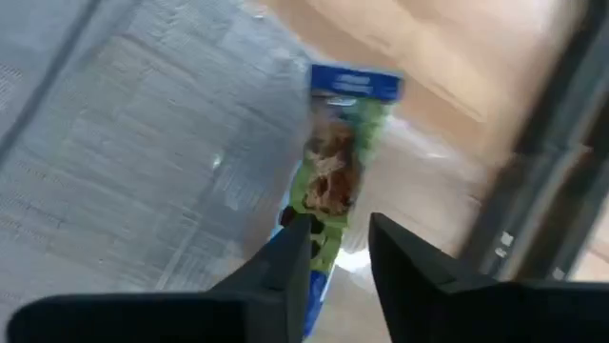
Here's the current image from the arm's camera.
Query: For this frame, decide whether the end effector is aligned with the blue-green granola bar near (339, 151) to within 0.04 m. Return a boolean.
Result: true
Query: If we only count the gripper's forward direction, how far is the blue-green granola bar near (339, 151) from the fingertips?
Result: around 1 in
